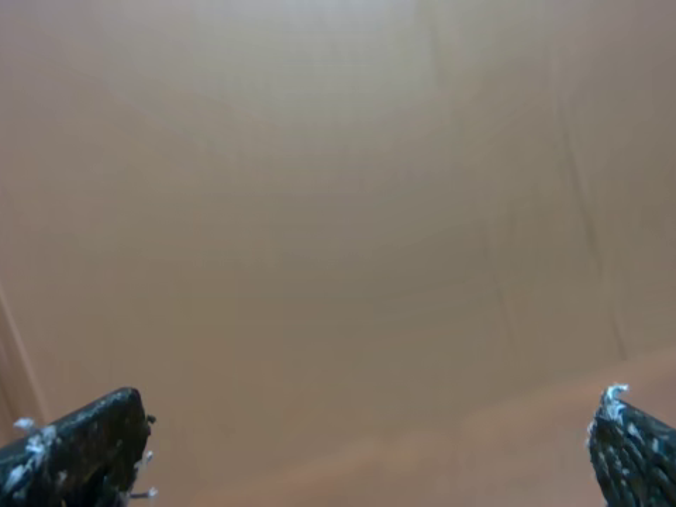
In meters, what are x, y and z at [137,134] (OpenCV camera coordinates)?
(-0.270, -0.161, 0.641)

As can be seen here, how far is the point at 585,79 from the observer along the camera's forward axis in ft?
1.923

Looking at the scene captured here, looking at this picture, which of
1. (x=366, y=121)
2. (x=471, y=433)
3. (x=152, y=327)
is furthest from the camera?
(x=152, y=327)

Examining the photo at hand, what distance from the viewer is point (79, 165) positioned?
0.652 metres

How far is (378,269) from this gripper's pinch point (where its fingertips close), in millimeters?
537

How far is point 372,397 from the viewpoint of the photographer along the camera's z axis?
64.6 cm

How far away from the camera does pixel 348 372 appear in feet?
2.118

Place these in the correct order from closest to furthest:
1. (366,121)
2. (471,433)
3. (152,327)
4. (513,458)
(513,458) < (471,433) < (366,121) < (152,327)

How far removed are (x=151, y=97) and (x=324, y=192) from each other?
0.868 ft

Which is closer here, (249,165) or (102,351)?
(249,165)

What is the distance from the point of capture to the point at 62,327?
2.212 ft

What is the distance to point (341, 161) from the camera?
62.1 cm

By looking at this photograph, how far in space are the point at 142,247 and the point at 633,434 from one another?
0.662 metres

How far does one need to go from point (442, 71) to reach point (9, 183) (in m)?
0.612

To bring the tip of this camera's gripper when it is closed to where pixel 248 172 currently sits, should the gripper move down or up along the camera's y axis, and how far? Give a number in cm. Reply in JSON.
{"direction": "up", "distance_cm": 14.4}

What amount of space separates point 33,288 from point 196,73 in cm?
37.7

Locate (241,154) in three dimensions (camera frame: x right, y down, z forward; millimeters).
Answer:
(-129, -134, 632)

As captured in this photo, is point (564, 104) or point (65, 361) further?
point (65, 361)

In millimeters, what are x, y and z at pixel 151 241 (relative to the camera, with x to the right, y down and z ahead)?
(-256, -16, 653)

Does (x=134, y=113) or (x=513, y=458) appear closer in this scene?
(x=513, y=458)

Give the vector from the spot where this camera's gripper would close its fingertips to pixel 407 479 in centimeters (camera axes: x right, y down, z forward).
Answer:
(7.3, 22.4, 42.0)

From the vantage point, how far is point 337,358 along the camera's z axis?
0.645m

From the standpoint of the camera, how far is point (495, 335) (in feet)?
2.052

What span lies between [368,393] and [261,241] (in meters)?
0.261

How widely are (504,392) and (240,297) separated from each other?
1.296 feet

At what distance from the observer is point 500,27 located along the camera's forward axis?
58.9 cm

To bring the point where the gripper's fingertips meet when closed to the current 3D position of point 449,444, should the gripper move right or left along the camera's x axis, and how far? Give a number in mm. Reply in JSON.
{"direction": "right", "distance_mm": 132}
